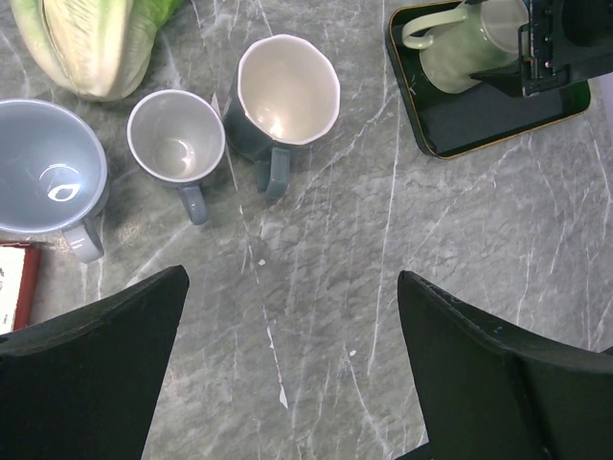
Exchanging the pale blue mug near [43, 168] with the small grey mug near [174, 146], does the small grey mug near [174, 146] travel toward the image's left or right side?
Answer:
left
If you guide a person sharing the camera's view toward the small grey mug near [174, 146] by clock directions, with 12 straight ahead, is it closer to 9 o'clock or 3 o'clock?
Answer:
9 o'clock
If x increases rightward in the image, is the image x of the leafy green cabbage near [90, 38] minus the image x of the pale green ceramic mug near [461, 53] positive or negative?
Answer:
negative
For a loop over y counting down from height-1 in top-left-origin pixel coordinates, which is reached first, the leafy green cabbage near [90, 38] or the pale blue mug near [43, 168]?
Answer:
the pale blue mug
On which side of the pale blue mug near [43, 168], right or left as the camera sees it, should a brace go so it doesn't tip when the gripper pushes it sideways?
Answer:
left
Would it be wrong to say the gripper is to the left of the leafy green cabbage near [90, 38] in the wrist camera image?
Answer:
yes
